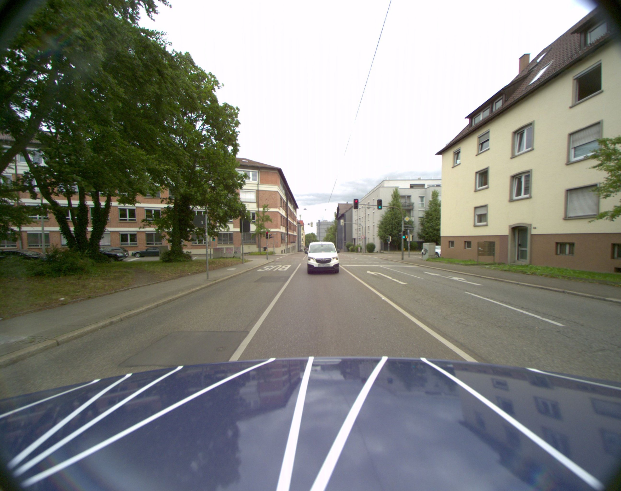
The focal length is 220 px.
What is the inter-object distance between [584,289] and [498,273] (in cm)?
414

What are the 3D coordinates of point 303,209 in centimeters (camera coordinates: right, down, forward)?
(-123, -572, 3264)

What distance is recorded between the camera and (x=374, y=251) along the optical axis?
137ft

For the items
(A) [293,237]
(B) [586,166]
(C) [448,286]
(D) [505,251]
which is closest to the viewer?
(C) [448,286]

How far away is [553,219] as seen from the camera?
12271 mm

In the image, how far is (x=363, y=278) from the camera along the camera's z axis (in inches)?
432

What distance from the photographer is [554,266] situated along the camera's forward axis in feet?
40.3

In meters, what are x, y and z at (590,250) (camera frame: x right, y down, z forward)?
(13.65, 0.11, 10.69)

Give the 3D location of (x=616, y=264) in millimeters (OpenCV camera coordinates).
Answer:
(13633, 715, 9756)

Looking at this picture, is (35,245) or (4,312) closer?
(4,312)

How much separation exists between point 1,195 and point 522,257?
82.6 ft

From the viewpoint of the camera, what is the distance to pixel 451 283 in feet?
32.1

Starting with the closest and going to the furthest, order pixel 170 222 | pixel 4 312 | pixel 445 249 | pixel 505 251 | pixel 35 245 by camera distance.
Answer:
pixel 4 312
pixel 505 251
pixel 170 222
pixel 445 249
pixel 35 245

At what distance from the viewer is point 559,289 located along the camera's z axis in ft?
26.6

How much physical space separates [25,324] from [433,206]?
1772 inches

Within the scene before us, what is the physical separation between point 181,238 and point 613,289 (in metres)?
22.1

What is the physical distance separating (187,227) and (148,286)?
9.40 metres

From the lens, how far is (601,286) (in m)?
7.96

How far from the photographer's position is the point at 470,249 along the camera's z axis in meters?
19.1

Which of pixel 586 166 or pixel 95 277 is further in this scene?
pixel 586 166

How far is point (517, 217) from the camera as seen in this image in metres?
14.5

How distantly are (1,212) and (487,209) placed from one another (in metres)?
25.3
